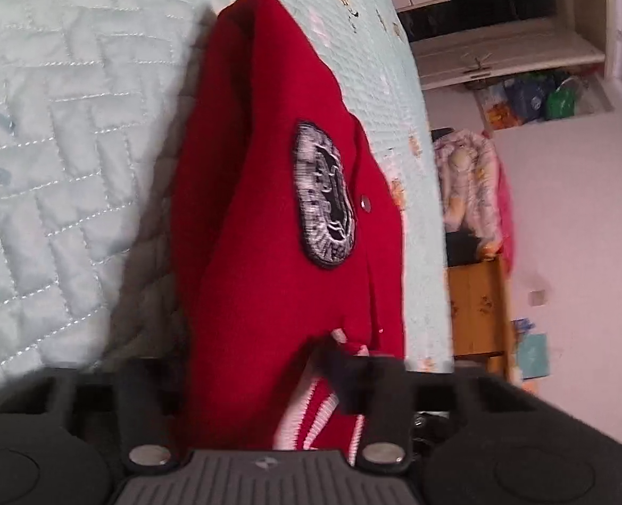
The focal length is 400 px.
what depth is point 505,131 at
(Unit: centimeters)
251.6
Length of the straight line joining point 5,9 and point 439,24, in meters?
4.125
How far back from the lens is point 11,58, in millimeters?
78
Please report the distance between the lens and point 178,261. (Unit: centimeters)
12.8
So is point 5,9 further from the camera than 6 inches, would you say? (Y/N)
N
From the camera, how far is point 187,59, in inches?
6.2
